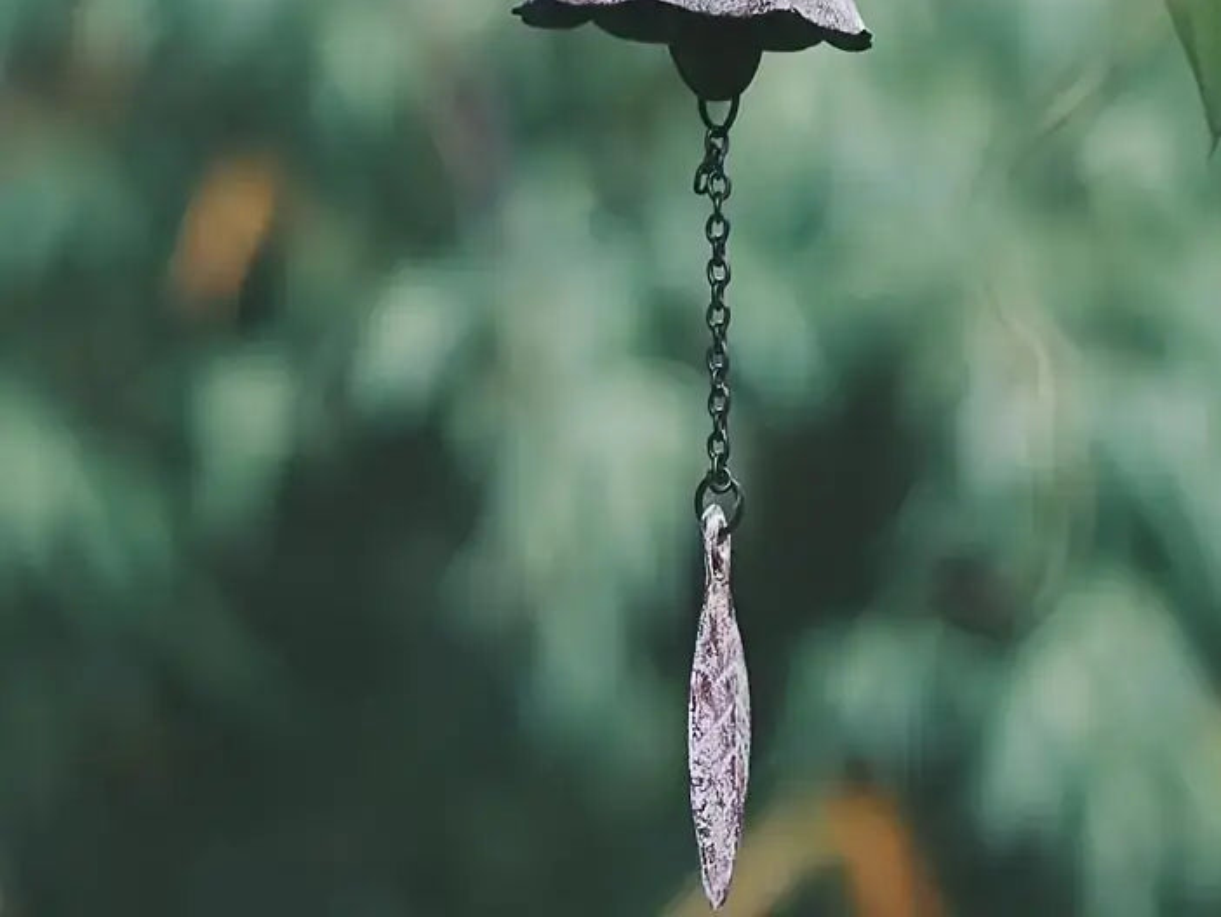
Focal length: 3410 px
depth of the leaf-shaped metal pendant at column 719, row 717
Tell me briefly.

I'd estimate 57.6 cm.

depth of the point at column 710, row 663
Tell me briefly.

I'd estimate 57.6 cm.

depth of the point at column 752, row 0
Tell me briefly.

I'd estimate 57.1 cm.

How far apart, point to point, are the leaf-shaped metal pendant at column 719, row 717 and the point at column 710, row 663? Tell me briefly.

roughly 0.9 cm

